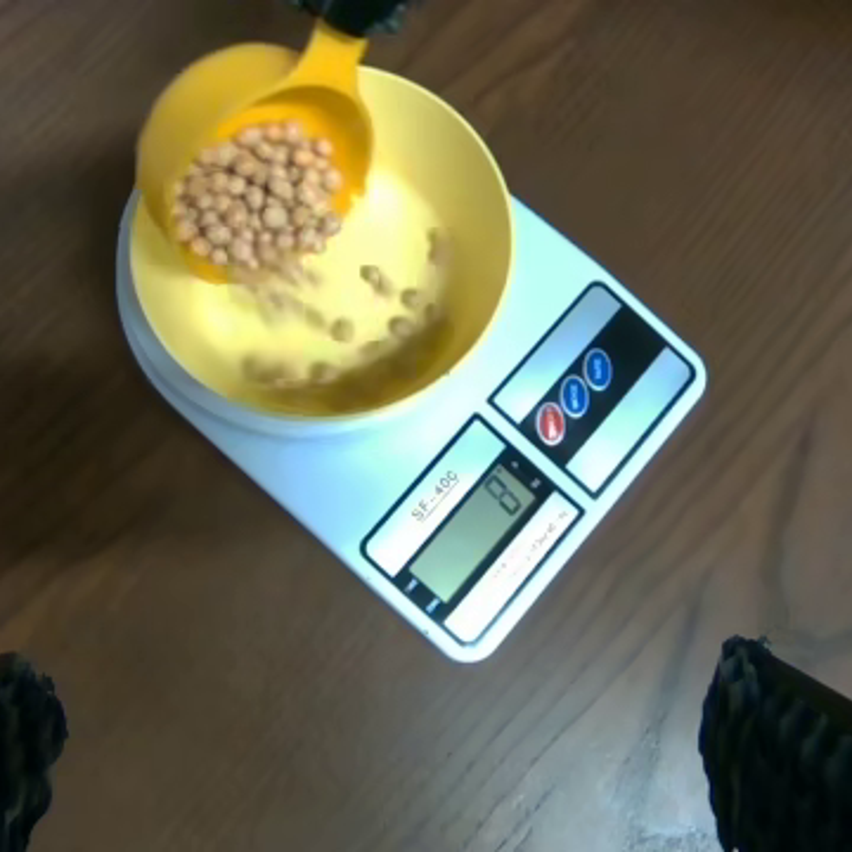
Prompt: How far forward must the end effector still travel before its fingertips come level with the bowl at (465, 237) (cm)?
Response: ~20.1 cm

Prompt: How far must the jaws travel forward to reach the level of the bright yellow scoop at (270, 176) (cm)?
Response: ~15.0 cm

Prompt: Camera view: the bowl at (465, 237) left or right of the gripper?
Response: right

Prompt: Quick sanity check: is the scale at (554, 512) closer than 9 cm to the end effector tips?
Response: no

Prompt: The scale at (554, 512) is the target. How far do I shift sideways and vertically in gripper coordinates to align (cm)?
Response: right by 6.4 cm, down by 8.3 cm

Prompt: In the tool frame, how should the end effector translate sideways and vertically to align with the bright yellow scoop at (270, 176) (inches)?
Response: left by 1.2 in, up by 1.6 in

